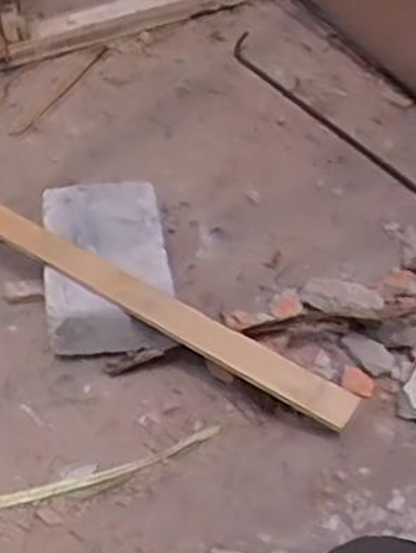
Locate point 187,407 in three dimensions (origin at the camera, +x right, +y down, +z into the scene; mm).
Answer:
(-32, 190, 1162)

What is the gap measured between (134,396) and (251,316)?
22.1 centimetres

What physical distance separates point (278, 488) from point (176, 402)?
0.21 meters

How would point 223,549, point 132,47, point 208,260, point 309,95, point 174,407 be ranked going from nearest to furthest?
point 223,549, point 174,407, point 208,260, point 309,95, point 132,47

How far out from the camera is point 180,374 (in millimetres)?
1185

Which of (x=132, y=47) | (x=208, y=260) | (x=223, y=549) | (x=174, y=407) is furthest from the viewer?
(x=132, y=47)

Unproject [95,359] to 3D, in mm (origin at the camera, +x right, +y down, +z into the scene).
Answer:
(-175, 128, 1229)

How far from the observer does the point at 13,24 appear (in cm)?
176.5

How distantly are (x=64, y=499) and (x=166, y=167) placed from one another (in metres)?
0.73

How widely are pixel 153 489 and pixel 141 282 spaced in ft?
1.00

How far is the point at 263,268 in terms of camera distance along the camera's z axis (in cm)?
139.5

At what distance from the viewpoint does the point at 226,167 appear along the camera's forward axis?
1577 mm

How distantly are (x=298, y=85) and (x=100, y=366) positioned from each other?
83.4 centimetres

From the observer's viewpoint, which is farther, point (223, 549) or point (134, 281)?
point (134, 281)

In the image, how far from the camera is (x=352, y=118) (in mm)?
1621

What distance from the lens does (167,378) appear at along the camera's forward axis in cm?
118.7

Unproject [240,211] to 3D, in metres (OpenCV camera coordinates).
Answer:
(0.056, -0.118, 1.473)

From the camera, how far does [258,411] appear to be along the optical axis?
1131mm

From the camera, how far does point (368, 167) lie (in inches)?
60.39

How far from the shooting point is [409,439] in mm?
1067

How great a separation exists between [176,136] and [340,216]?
1.324 ft

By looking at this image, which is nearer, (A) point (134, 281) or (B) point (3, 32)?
(A) point (134, 281)

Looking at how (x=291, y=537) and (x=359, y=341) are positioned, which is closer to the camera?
(x=291, y=537)
